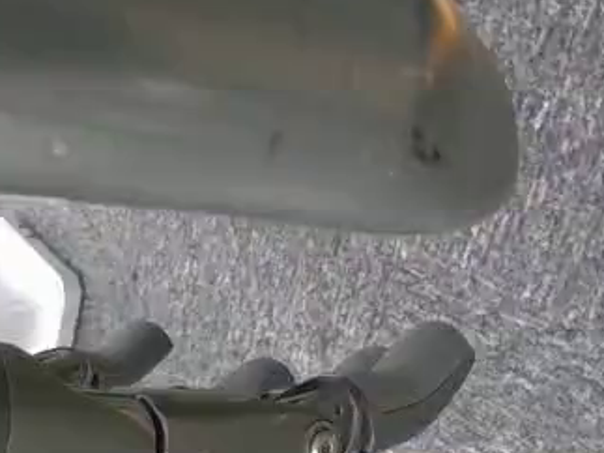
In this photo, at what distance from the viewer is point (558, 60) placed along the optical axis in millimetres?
636

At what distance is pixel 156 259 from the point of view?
3.573ft

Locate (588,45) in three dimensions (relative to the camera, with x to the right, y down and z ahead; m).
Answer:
(0.209, -0.132, 0.619)

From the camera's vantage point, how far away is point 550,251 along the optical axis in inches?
25.61

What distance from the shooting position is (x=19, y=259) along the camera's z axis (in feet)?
4.400

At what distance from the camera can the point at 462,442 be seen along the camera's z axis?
2.387ft

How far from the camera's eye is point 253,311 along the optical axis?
0.942 meters

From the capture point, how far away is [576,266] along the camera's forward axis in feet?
2.084

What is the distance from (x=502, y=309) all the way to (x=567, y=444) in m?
0.119

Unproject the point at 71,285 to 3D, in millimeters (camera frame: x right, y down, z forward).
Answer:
(-365, 94, 1257)

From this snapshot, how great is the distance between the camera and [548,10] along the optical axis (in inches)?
25.22

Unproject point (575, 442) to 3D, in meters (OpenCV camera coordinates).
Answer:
(0.214, 0.171, 0.644)

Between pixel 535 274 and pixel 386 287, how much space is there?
164 mm

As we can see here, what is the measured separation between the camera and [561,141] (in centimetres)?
63.8
